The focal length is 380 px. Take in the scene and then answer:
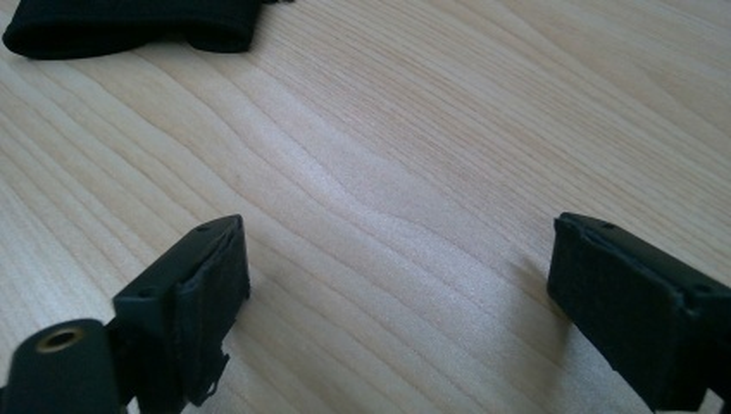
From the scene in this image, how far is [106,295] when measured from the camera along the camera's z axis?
0.332 feet

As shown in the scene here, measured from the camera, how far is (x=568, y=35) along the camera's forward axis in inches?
6.07

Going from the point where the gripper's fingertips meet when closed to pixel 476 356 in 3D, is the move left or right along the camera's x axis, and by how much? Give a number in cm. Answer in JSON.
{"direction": "right", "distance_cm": 2.0}

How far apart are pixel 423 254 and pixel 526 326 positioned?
33mm

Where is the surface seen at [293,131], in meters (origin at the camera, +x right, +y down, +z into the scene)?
(-0.024, -0.026, 0.129)

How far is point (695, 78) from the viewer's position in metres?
0.14

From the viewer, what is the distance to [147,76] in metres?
0.14

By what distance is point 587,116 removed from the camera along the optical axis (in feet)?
0.44

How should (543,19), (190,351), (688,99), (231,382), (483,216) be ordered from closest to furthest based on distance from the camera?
(190,351), (231,382), (483,216), (688,99), (543,19)

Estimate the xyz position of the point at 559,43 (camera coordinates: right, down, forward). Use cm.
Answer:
(7.9, -6.6, 15.2)

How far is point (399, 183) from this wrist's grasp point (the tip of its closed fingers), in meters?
0.02

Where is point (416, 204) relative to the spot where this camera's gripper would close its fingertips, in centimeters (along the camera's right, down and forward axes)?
(0.7, -0.7, 0.3)

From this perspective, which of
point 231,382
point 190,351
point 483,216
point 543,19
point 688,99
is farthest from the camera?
point 543,19

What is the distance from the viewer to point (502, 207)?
0.380 feet

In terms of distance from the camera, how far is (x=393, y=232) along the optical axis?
11.1 cm

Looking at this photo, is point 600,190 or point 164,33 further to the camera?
point 164,33

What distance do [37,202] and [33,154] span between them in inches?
0.80

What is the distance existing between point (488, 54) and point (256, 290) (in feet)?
0.41

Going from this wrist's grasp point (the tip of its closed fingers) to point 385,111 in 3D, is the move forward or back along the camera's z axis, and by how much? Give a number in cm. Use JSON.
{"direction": "forward", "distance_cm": 2.1}

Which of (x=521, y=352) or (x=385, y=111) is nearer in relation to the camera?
(x=521, y=352)

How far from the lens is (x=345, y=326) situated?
9.8cm

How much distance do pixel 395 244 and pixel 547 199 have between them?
0.05 metres

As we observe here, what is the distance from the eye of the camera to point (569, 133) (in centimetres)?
13.0

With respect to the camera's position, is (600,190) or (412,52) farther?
(412,52)

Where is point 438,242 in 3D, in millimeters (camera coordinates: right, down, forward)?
(22, 10, 110)

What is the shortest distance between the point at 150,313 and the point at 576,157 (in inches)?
5.05

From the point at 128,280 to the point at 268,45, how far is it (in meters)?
0.10
